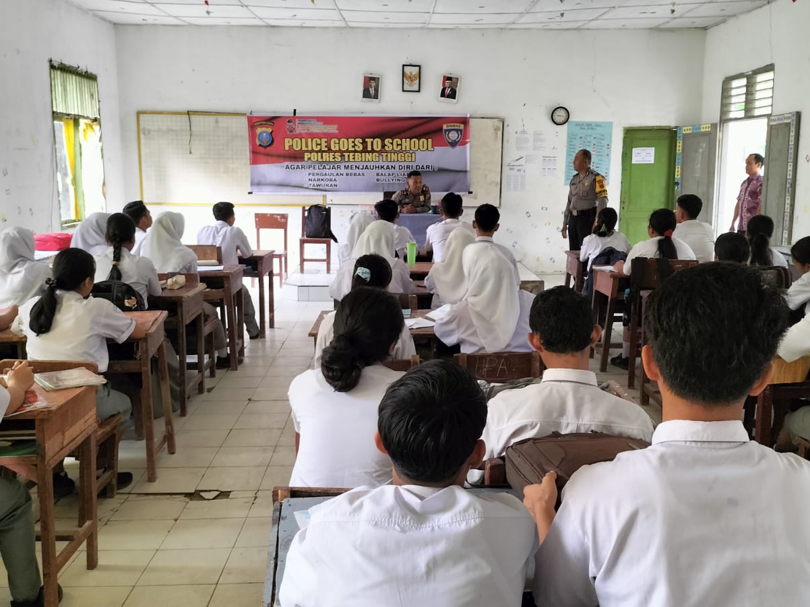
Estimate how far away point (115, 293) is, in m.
3.629
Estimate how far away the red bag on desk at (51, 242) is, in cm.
585.2
